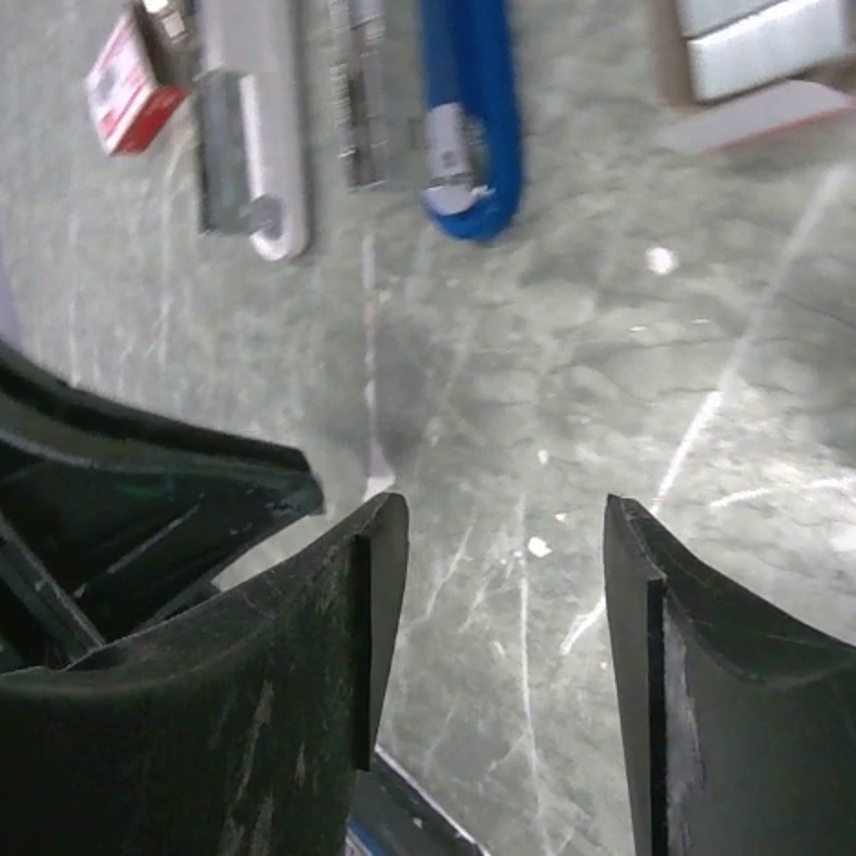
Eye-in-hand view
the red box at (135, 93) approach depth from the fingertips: 23.3 cm
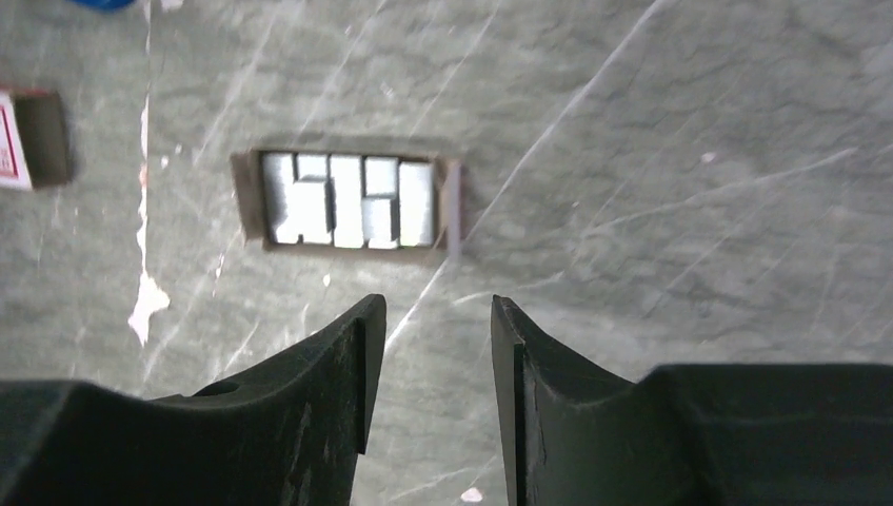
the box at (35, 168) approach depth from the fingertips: 6.1 cm
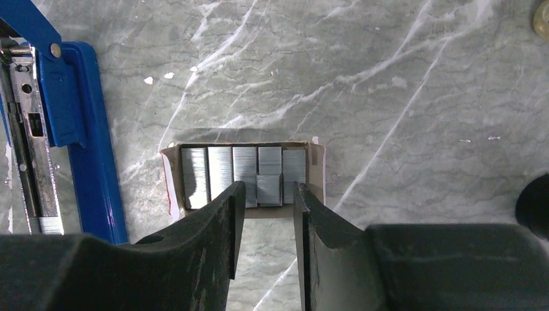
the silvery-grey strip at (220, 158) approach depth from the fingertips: 1.3 cm
